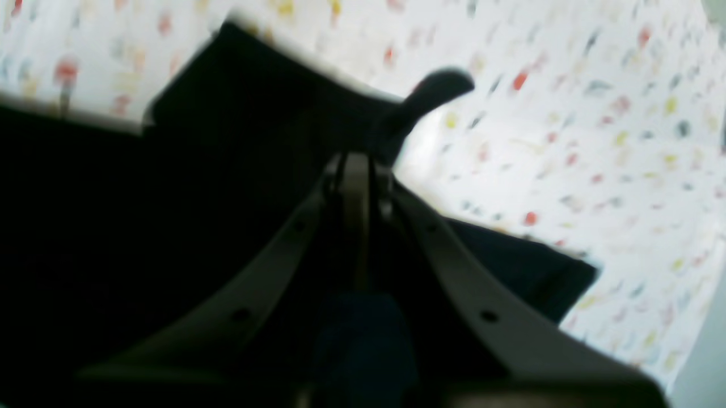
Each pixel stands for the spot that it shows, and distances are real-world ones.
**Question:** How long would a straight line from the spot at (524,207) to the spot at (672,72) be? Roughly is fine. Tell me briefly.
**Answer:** The distance is about 6 in.

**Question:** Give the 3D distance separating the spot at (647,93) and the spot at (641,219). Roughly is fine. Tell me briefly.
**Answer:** Estimated: 4 in.

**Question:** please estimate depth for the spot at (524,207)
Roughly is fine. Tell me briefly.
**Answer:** It's roughly 9 in from the lens.

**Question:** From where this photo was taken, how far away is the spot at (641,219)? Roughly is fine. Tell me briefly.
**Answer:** Somewhere near 10 in.

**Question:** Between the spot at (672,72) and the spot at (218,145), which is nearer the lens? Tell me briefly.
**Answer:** The spot at (218,145) is nearer the lens.

